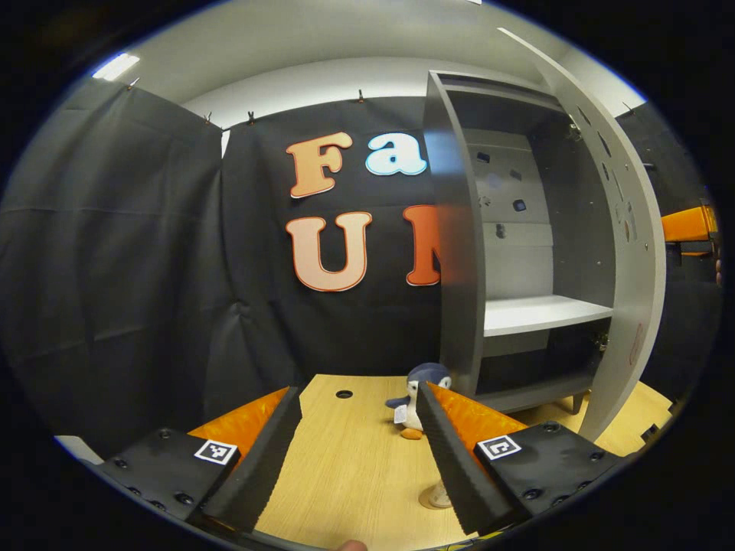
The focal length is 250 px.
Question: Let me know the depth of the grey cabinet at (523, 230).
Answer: 60.5 cm.

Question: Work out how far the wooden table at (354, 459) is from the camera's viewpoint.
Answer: 40.0 cm.

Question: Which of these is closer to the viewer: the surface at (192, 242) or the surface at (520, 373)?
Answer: The surface at (520, 373).

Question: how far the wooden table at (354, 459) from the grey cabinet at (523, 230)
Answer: 80.6 cm.

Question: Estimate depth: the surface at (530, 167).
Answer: 60.2 cm.

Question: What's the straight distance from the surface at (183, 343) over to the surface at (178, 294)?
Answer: 18.2 cm.

